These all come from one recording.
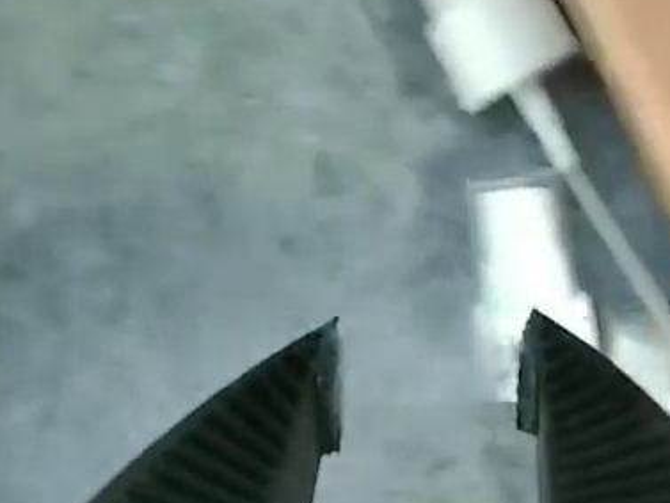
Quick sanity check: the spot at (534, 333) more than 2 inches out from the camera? Yes.
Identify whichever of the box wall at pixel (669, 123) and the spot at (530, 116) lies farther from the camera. The spot at (530, 116).
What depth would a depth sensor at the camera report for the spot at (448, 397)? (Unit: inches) Approx. 6.6 inches.
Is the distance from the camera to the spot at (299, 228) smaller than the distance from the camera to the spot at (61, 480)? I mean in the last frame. Yes.
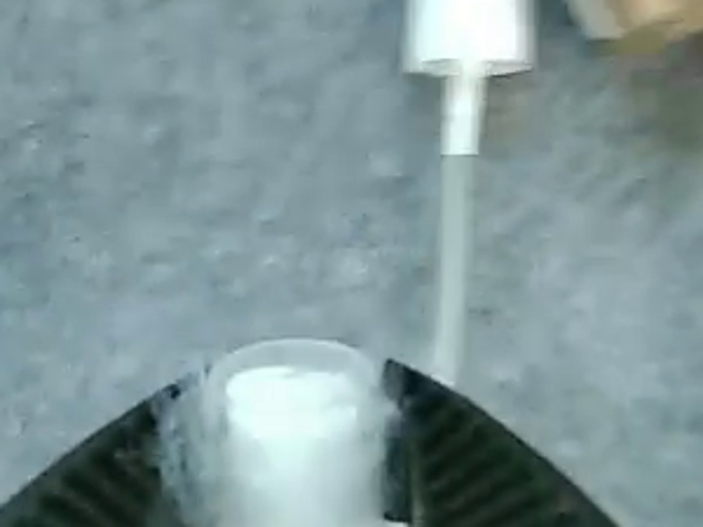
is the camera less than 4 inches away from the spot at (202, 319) No.
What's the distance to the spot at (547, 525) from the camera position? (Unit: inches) Approx. 4.0 inches.
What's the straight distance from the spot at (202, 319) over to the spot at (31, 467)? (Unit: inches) Approx. 2.1 inches.
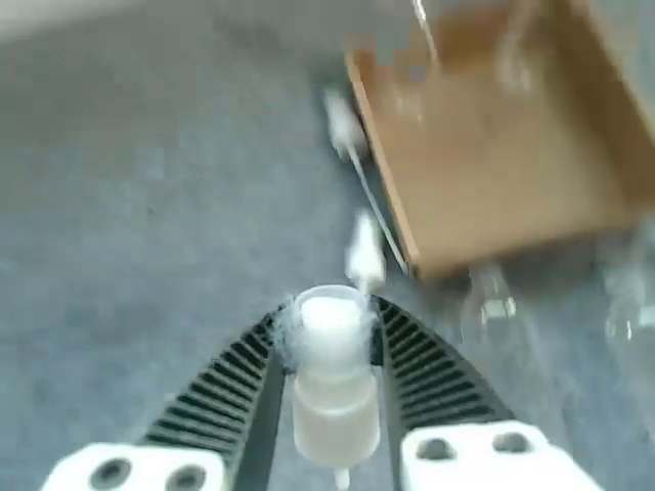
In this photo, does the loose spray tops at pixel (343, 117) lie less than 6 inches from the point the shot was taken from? No.
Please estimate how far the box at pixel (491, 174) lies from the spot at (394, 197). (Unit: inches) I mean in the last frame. Approx. 3.2 inches.
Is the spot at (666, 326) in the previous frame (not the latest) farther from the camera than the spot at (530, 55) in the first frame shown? Yes.
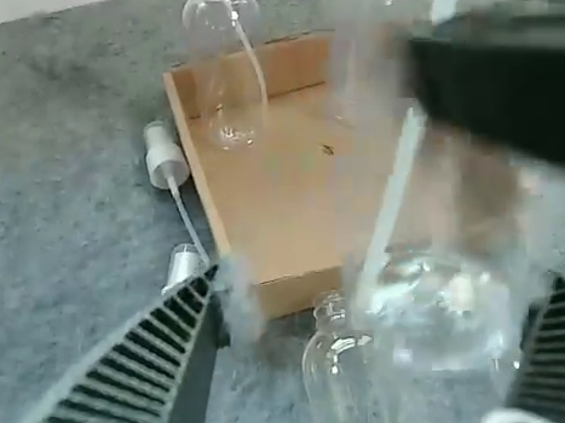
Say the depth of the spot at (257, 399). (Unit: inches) Approx. 9.8 inches.
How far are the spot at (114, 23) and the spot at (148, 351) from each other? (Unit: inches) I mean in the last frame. Approx. 14.3 inches.
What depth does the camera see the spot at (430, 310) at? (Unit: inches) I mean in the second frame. Approx. 9.1 inches.
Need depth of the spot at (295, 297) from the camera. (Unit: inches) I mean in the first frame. Approx. 6.6 inches.
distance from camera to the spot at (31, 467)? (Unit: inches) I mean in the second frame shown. Approx. 9.5 inches.
